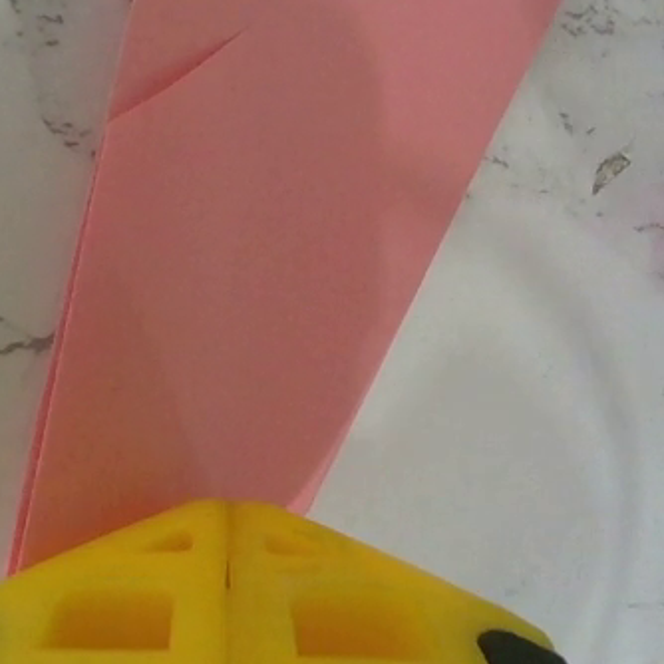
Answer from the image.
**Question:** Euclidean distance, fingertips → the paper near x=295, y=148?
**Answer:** The paper near x=295, y=148 lies roughly 2.0 inches from the fingertips.

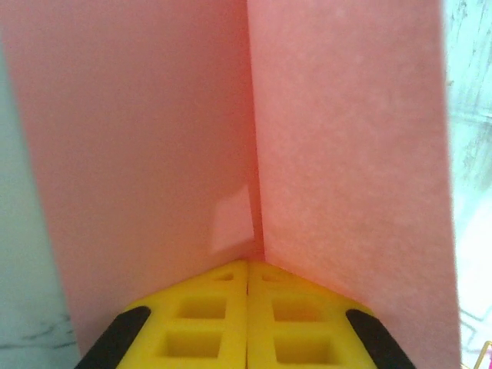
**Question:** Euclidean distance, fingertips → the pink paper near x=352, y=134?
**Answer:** The pink paper near x=352, y=134 lies roughly 2.3 inches from the fingertips.

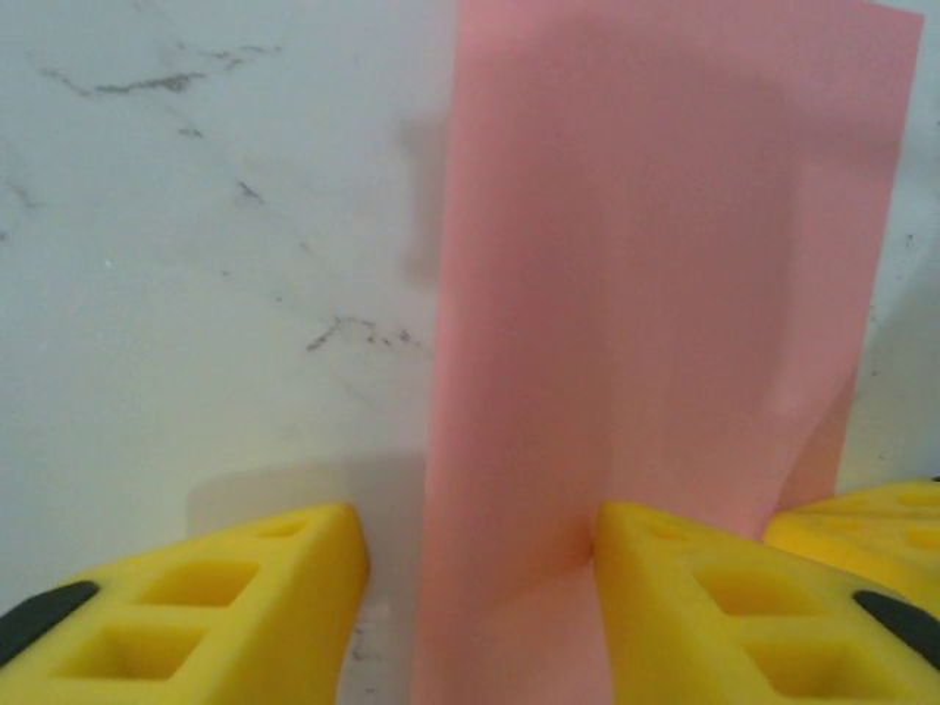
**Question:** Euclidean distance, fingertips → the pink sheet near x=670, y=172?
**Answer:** The pink sheet near x=670, y=172 lies roughly 2.7 inches from the fingertips.

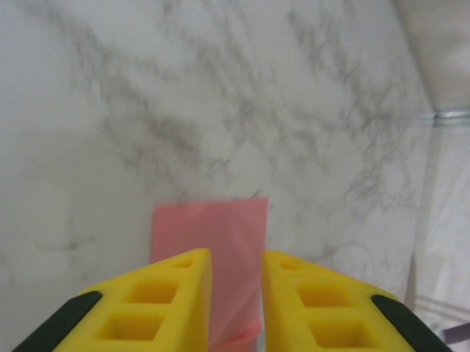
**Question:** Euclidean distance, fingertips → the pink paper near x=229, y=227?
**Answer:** The pink paper near x=229, y=227 lies roughly 3.9 inches from the fingertips.

